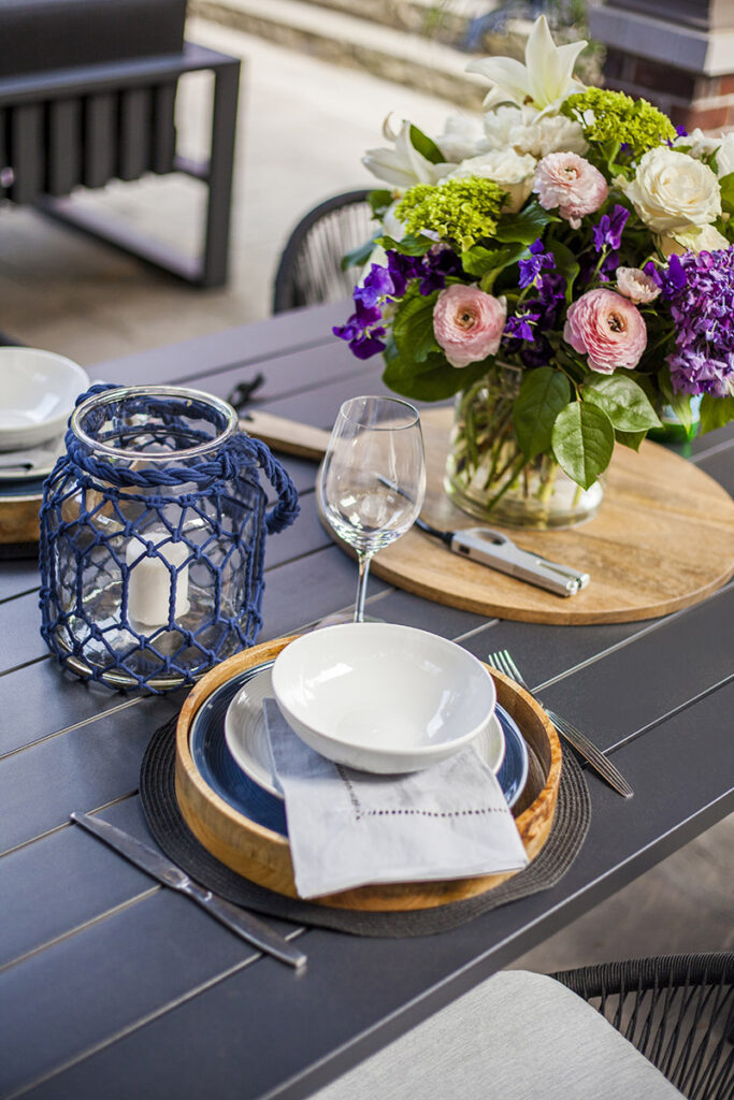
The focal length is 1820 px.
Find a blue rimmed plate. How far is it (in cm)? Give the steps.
Pixel: (272, 805)
Endpoints: (192, 754), (526, 765)
Span in the image = sqrt((526 - 192)^2 + (765 - 754)^2) = 334 px
True span ≈ 28.4 cm
Distance from the camera = focal length * true span / span in the image = 1820 * 28.4 / 334 = 154.8 cm
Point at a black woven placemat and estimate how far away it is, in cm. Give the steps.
Pixel: (351, 920)
Endpoints: (156, 840), (562, 873)
Span in the image = sqrt((562 - 156)^2 + (873 - 840)^2) = 407 px
True span ≈ 33.5 cm
Distance from the camera = focal length * true span / span in the image = 1820 * 33.5 / 407 = 149.8 cm
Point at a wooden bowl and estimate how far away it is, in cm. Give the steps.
Pixel: (274, 850)
Endpoints: (178, 804), (555, 807)
Span in the image = sqrt((555 - 178)^2 + (807 - 804)^2) = 377 px
True span ≈ 30.8 cm
Distance from the camera = focal length * true span / span in the image = 1820 * 30.8 / 377 = 148.7 cm
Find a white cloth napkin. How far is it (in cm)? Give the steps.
Pixel: (388, 818)
Endpoints: (285, 802), (520, 841)
Span in the image = sqrt((520 - 285)^2 + (841 - 802)^2) = 238 px
True span ≈ 19.1 cm
Distance from the camera = focal length * true span / span in the image = 1820 * 19.1 / 238 = 146.1 cm
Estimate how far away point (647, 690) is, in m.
1.766
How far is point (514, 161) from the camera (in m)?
1.790
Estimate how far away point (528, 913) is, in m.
1.468
